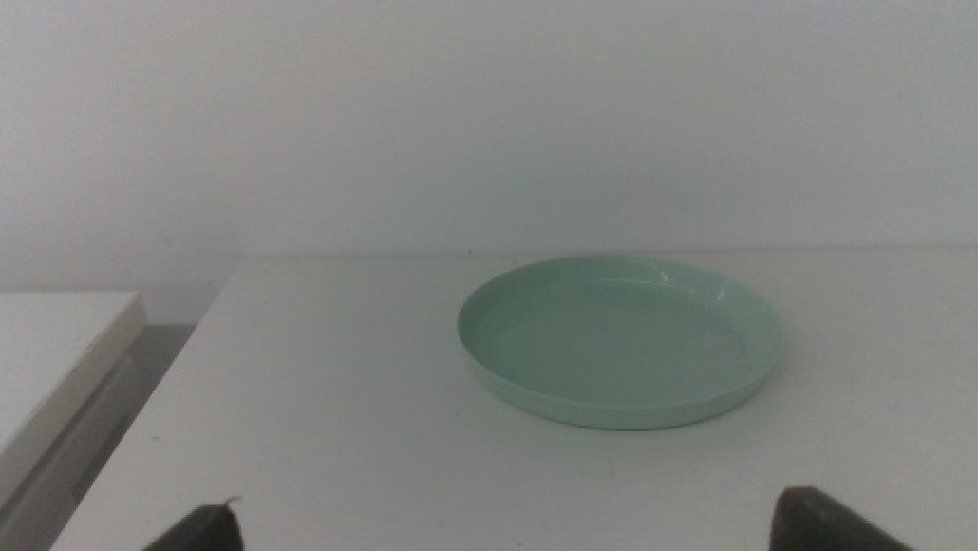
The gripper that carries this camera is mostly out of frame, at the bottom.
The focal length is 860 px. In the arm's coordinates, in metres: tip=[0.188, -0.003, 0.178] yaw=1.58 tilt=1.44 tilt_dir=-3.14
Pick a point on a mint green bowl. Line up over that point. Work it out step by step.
Mint green bowl: pixel (625, 344)
Going straight down, the gripper lands: below the picture
Error right in the picture ≈ 0.083 m
Error up in the picture ≈ 0.352 m
Picture right, in the arm's axes = (cos(yaw), sin(yaw)) = (cos(1.58), sin(1.58)) = (-0.009, 1.000)
Picture up, in the arm's axes = (-sin(yaw), cos(yaw)) = (-1.000, -0.009)
Move = error right × picture right + error up × picture up = 0.083 × (-0.009, 1.000) + 0.352 × (-1.000, -0.009) = (-0.353, 0.080) m
Goal = tip + move = (0.188, -0.003) + (-0.353, 0.080) = (-0.165, 0.077) m
Length of the move = √((-0.353)² + 0.080²) = 0.362 m
Already lined up (within 0.02 m)? 0.362 ≥ 0.02, so no
